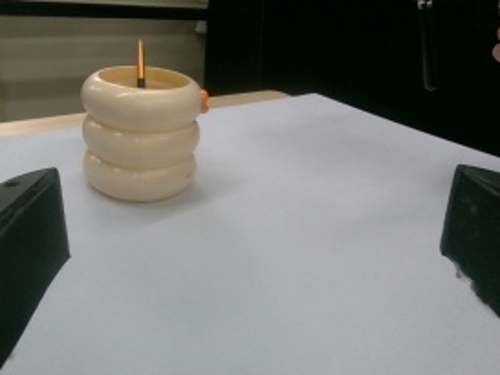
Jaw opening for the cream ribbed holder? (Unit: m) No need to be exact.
Something like 0.10 m.

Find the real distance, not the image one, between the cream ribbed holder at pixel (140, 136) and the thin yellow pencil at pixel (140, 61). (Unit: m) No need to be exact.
~0.09 m

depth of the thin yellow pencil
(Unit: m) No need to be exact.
Estimated at 0.37 m.

